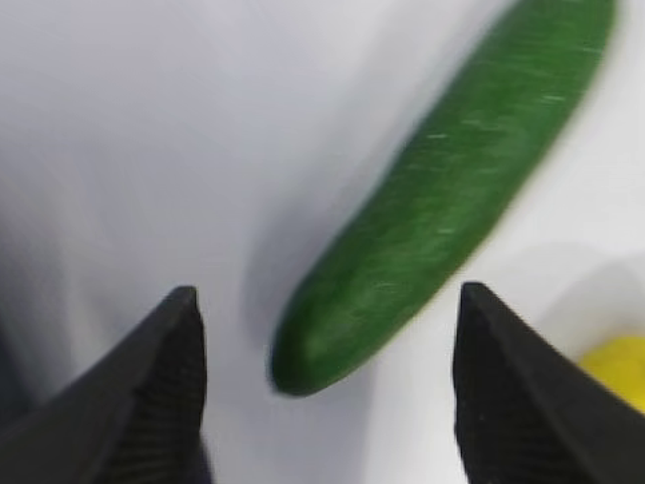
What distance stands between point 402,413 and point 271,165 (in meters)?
0.11

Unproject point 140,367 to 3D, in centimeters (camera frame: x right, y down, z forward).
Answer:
(-2.4, 1.7, 9.0)

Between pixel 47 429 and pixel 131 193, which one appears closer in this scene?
pixel 47 429

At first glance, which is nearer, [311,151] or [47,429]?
[47,429]

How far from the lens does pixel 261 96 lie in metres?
0.26

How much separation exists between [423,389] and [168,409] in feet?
0.59

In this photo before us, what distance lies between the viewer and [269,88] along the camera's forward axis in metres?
0.26

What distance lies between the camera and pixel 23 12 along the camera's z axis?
0.28 metres

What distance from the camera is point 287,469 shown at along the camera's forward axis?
0.945 ft

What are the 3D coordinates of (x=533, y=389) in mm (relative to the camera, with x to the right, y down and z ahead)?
(27, 18, 84)

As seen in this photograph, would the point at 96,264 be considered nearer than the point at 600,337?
No

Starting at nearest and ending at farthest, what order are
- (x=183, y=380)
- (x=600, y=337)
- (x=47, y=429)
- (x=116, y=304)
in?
(x=47, y=429)
(x=183, y=380)
(x=600, y=337)
(x=116, y=304)

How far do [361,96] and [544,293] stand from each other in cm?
10.1

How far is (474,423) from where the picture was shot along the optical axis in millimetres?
106

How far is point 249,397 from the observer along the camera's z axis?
28.8 cm

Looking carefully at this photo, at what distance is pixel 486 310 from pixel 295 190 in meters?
0.16

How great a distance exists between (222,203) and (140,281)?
55 millimetres

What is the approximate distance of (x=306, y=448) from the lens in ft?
0.93

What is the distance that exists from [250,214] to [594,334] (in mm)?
139

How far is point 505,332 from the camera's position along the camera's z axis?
0.324 feet

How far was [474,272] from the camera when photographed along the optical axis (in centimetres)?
25.0

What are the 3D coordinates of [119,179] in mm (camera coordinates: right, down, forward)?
(-89, -27, 288)

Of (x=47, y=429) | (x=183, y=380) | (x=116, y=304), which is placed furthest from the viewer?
(x=116, y=304)
